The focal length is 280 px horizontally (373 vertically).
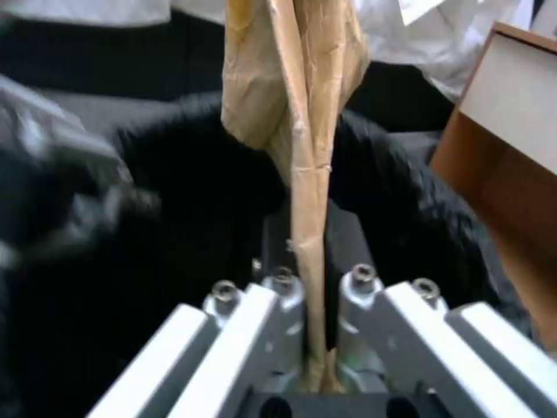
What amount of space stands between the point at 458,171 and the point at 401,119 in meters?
0.246

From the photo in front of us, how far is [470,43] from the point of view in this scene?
736 millimetres

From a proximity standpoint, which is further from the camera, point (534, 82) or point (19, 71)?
point (534, 82)

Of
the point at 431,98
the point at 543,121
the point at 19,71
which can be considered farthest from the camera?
the point at 431,98

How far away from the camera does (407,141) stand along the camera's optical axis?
778 millimetres

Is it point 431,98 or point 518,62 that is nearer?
point 518,62

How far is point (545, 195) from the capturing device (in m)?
0.816

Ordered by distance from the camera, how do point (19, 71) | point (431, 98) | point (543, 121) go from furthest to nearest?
point (431, 98)
point (543, 121)
point (19, 71)

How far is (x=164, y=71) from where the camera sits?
1.667 ft

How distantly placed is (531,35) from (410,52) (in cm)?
26.7

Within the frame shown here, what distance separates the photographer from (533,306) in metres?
0.642

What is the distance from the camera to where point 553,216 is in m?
0.802

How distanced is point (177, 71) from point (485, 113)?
28.45 inches

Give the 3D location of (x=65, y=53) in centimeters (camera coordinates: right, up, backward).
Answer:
(-33.1, 18.3, -43.5)

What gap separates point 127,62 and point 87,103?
0.307ft

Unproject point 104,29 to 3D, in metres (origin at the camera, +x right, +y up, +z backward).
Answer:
(-0.263, 0.204, -0.421)

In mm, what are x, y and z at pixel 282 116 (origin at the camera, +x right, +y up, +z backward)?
(2, 32, -129)

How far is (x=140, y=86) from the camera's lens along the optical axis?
20.26 inches

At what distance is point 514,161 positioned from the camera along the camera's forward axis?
88.0cm

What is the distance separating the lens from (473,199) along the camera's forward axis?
36.44 inches

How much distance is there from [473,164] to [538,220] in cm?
22.5

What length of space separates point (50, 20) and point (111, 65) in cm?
8.7

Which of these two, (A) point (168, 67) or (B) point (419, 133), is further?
(B) point (419, 133)
